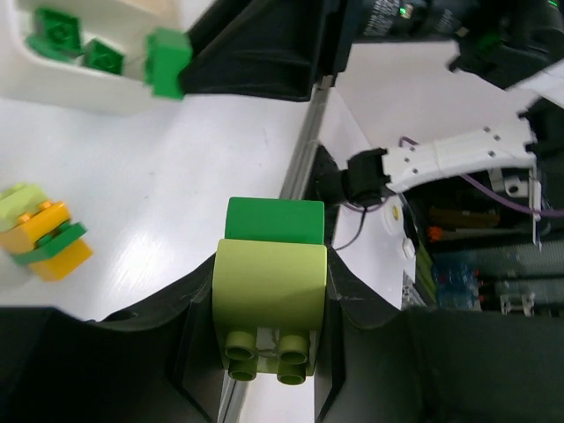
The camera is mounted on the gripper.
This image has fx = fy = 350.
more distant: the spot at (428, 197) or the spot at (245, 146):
The spot at (428, 197).
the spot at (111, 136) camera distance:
0.349 metres.
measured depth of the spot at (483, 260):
4.170 metres.
